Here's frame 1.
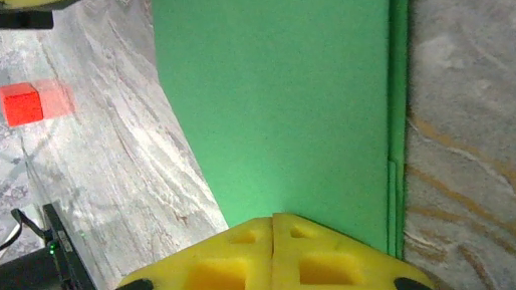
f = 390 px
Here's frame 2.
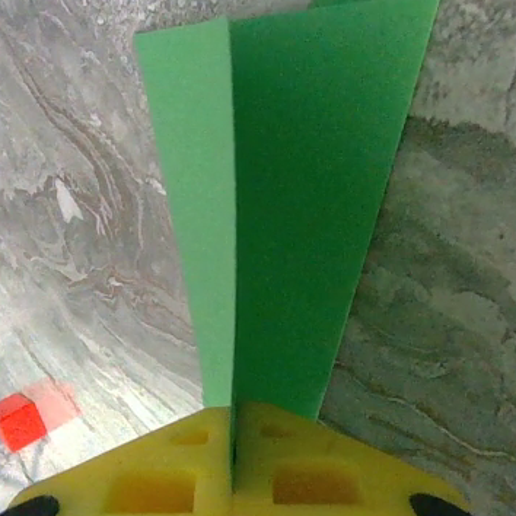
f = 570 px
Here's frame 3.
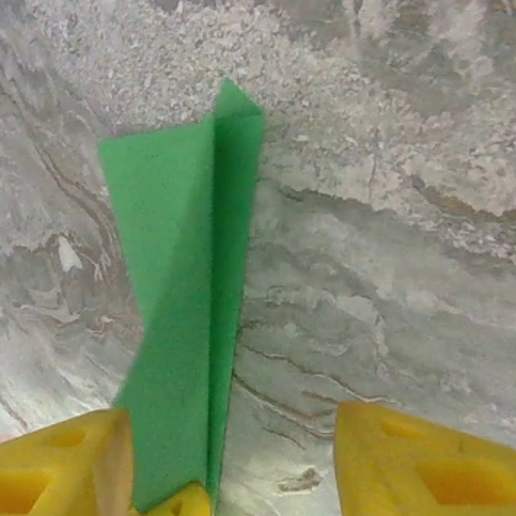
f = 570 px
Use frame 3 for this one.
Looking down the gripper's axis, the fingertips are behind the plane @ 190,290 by 96 mm.
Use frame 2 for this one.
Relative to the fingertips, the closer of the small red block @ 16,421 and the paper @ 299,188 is the paper.
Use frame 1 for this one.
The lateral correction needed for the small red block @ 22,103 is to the left.
